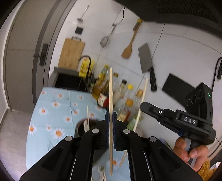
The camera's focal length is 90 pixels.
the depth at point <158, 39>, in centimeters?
37 centimeters
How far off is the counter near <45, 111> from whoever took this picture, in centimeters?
35 centimeters
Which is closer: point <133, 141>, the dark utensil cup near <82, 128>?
point <133, 141>
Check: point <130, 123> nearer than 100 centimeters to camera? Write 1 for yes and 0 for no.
1
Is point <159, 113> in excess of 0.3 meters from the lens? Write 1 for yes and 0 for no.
0
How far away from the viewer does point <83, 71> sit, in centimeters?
101 centimeters
